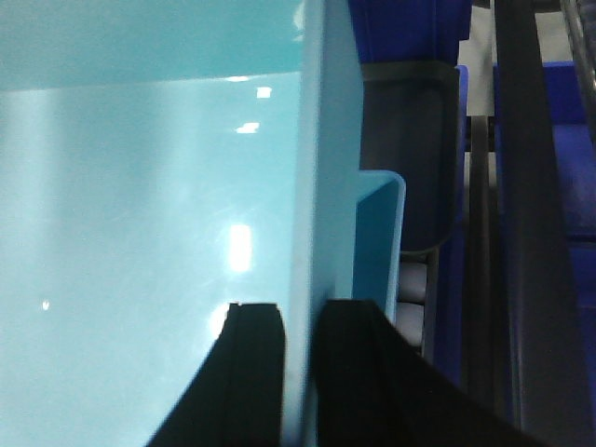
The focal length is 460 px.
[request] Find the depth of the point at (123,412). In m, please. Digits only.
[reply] 0.208
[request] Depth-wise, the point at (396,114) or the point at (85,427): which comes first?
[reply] point at (85,427)
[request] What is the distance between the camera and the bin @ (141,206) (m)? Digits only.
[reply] 0.223
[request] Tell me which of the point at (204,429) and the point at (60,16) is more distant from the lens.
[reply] point at (60,16)
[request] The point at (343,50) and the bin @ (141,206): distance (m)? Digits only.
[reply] 0.126
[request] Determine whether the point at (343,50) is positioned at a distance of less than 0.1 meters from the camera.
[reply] nope
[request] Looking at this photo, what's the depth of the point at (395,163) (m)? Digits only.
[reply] 0.487
